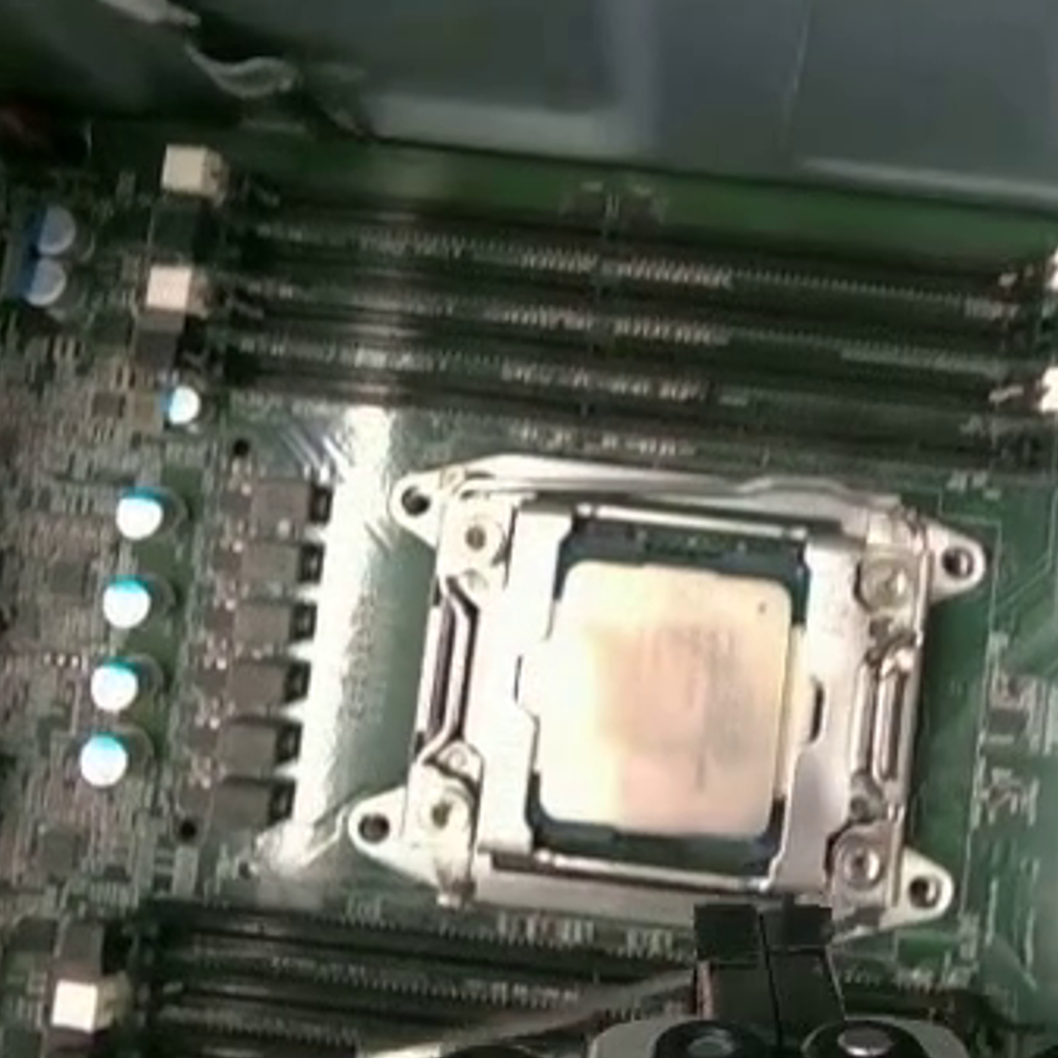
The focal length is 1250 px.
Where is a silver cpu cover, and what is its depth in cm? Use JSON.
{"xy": [676, 657], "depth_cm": 20.6}
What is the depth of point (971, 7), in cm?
15.3
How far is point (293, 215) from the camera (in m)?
0.216
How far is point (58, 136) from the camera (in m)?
0.219
